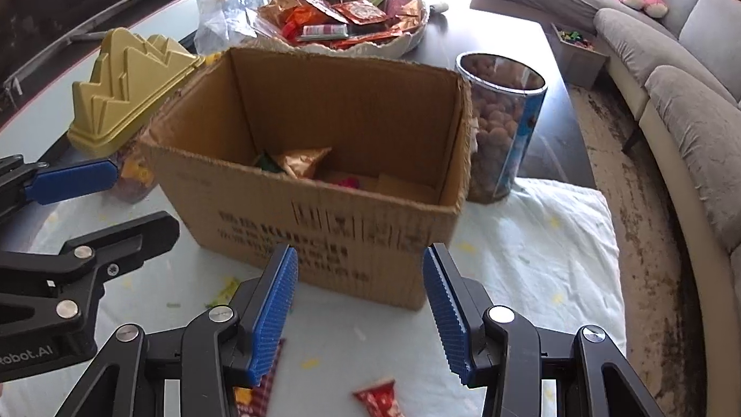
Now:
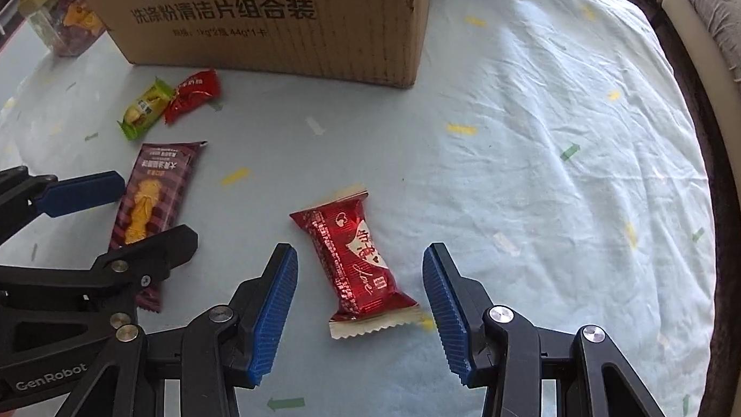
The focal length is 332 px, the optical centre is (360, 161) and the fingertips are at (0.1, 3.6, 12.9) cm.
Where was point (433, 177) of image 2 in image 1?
[432, 369]
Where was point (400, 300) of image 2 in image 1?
out of view
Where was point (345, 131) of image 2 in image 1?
[379, 338]
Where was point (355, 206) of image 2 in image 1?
[390, 390]
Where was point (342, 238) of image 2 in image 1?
[383, 408]
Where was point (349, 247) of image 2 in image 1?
[387, 412]
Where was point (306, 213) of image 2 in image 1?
[362, 394]
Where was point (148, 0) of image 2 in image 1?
[237, 233]
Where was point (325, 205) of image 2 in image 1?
[372, 388]
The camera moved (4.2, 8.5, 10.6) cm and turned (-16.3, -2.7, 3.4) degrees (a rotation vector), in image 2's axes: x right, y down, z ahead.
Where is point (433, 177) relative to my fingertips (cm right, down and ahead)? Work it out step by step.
In image 1: (432, 369)
Lens distortion: too large to triangulate
Depth by eye ≈ 14.9 cm
Right of the camera = (x - centre x) × depth / focal length = (433 - 360) × 14.9 / 332 = 3.3 cm
Down from the camera = (y - centre y) × depth / focal length = (177 - 161) × 14.9 / 332 = 0.7 cm
From the fingertips = (right, down, depth) - fingertips = (3.3, 0.7, 14.9) - (0.1, 3.6, 12.9) = (3.2, -2.9, 2.0) cm
Would closing now pinch that exact spot? no
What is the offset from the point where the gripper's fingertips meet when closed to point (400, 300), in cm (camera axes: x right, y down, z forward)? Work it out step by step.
In image 1: out of view, so can't triangulate
Depth by eye ≈ 11.1 cm
Right of the camera ≈ 1.4 cm
Down from the camera ≈ 5.0 cm
From the fingertips = (right, down, depth) - fingertips = (1.4, 5.0, 11.1) - (0.1, 3.6, 12.9) = (1.3, 1.4, -1.8) cm
Would closing now pinch that exact spot? yes
